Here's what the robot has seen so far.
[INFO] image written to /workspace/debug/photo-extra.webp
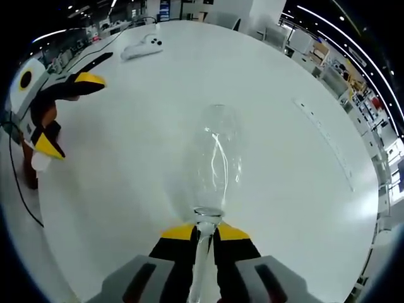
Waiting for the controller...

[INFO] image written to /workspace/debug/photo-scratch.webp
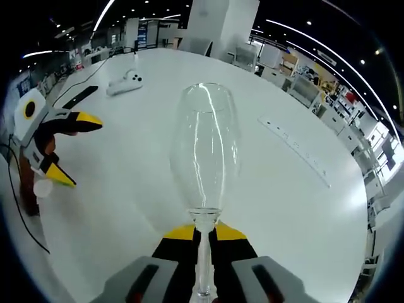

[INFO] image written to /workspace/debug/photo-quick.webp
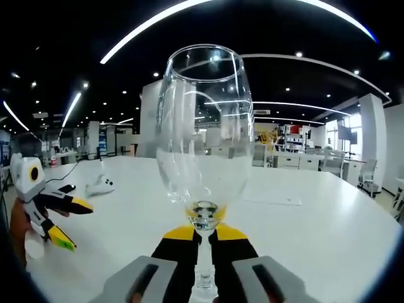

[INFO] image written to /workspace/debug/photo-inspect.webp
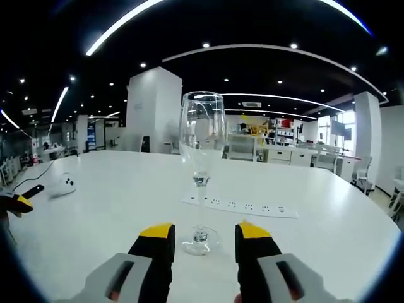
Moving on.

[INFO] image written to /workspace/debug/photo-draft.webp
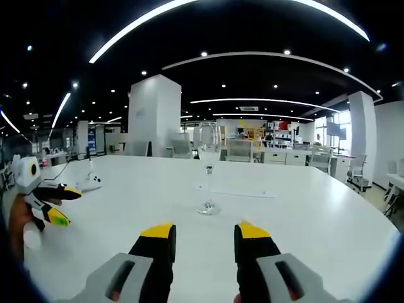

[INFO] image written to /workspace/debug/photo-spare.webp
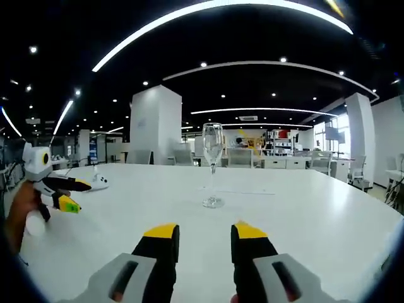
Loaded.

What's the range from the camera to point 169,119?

305.1cm

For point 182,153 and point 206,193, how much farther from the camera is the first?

225.0cm

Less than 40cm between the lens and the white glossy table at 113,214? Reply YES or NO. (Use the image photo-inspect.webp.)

YES

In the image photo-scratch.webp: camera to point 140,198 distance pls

17.7cm

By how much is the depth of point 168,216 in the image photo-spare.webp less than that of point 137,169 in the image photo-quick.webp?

56.4cm

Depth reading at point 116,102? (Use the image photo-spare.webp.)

349.2cm

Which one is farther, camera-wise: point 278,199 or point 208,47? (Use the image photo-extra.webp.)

point 208,47

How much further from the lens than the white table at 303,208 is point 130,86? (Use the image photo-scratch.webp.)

13.8cm

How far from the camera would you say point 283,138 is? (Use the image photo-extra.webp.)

20.0cm

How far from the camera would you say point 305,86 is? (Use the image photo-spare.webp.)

253.6cm

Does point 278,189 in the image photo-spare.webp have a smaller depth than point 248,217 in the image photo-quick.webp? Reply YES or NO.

NO

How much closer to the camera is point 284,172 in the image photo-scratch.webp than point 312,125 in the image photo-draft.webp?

414.3cm

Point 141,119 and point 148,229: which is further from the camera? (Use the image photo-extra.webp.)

point 141,119

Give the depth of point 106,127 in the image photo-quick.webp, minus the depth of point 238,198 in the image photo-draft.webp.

457.5cm

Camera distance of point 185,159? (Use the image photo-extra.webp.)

16.1cm

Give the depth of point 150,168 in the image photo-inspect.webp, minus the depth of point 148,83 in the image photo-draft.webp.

-180.1cm

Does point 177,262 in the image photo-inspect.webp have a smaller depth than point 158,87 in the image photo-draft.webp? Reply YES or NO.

YES

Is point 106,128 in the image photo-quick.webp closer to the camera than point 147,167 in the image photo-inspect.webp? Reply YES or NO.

NO

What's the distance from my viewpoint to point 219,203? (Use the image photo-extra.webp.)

14.4cm

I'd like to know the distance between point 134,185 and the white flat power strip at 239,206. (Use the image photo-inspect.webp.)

36.6cm

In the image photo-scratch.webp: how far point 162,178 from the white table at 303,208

28.2cm

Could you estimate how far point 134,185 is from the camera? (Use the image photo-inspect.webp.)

44.0cm

